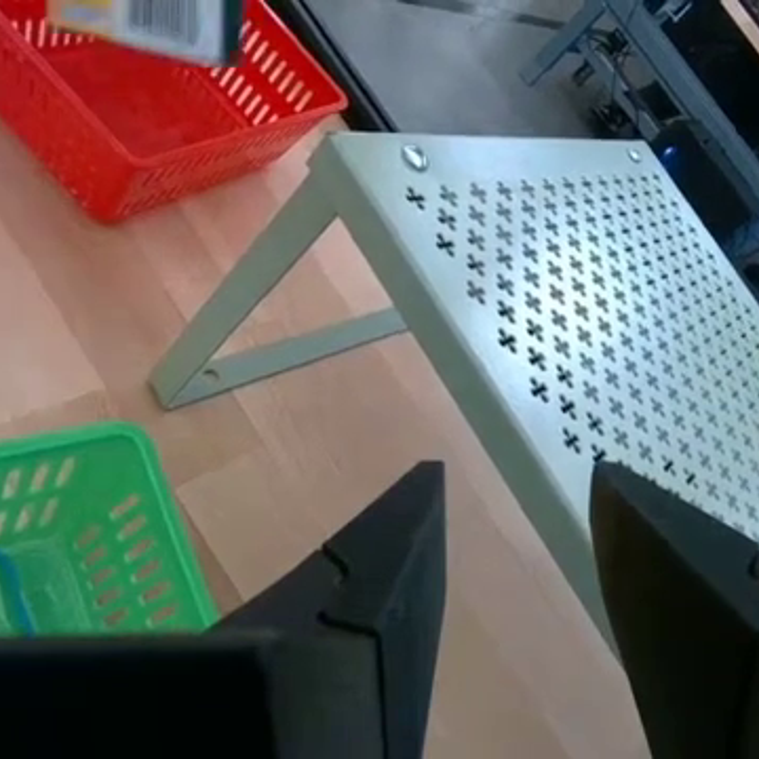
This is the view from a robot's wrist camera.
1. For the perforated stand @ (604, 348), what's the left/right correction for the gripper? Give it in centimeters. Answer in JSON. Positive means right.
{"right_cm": 3.6}
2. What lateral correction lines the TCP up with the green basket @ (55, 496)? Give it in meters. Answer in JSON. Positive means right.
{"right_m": -0.138}
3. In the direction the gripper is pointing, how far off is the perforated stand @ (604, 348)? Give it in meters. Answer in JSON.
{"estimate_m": 0.119}
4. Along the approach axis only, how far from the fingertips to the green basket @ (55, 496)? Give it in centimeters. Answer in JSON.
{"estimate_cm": 9.0}
